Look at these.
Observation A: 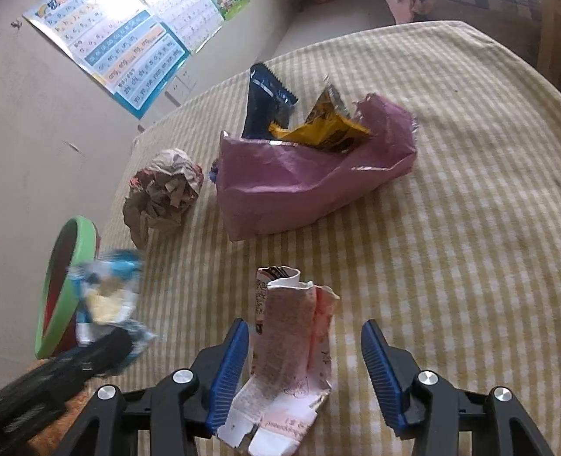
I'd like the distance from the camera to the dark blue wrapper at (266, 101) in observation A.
19.5 centimetres
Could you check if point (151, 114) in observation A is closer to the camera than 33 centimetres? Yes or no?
no
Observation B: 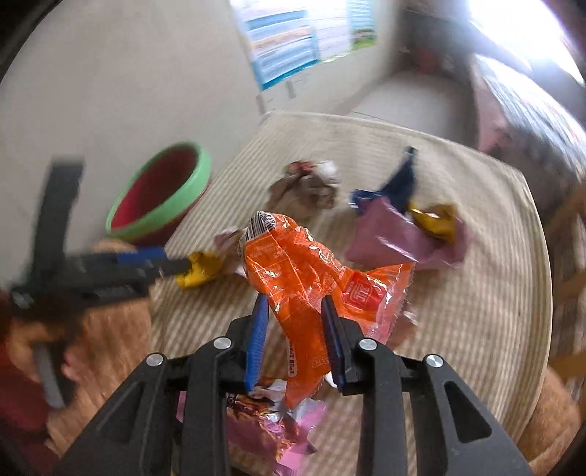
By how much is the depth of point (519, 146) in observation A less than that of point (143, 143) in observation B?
32.2 centimetres
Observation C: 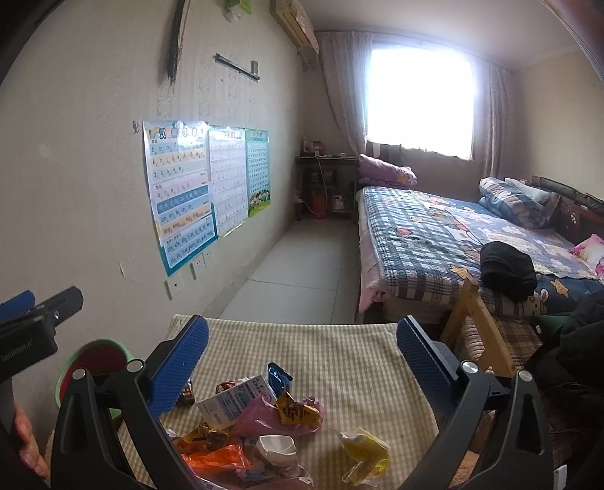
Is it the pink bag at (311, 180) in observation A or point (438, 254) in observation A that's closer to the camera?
point (438, 254) in observation A
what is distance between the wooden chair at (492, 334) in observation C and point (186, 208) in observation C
109.6 centimetres
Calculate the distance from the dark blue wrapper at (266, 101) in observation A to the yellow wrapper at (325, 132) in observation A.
7.4 centimetres
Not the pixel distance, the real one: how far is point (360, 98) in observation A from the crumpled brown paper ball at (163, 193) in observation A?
18.5 centimetres
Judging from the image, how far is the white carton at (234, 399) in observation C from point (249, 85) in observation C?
159.0 centimetres
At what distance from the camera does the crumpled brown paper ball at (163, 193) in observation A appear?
20.9 centimetres
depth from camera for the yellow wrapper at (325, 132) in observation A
14.8 centimetres
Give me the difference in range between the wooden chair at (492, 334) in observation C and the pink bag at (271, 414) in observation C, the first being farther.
8.9 centimetres
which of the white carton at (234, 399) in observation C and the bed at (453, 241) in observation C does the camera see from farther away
the bed
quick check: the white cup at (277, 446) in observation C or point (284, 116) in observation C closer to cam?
the white cup at (277, 446) in observation C
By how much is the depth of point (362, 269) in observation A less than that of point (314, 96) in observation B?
75.1 centimetres
